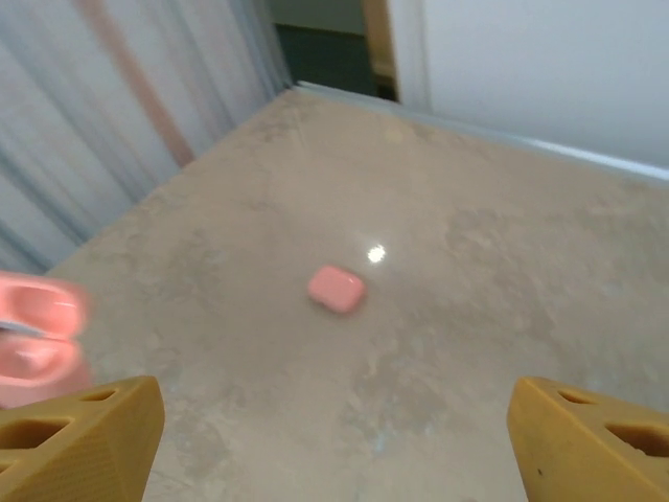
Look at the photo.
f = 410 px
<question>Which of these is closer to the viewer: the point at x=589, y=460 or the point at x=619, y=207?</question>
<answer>The point at x=589, y=460</answer>
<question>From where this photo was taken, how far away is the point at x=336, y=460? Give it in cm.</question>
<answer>Approximately 34.6 centimeters</answer>
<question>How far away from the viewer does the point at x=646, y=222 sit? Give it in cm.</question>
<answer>Approximately 42.1 centimeters</answer>
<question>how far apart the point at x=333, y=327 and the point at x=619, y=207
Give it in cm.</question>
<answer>Approximately 33.3 centimeters</answer>
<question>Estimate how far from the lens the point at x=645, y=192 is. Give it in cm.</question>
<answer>Approximately 44.5 centimeters</answer>
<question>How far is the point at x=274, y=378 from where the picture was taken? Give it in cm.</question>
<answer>Approximately 41.0 centimeters</answer>
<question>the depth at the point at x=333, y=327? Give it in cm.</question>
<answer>Approximately 43.0 centimeters</answer>
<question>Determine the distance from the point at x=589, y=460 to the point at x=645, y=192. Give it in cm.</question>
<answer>Approximately 49.2 centimeters</answer>
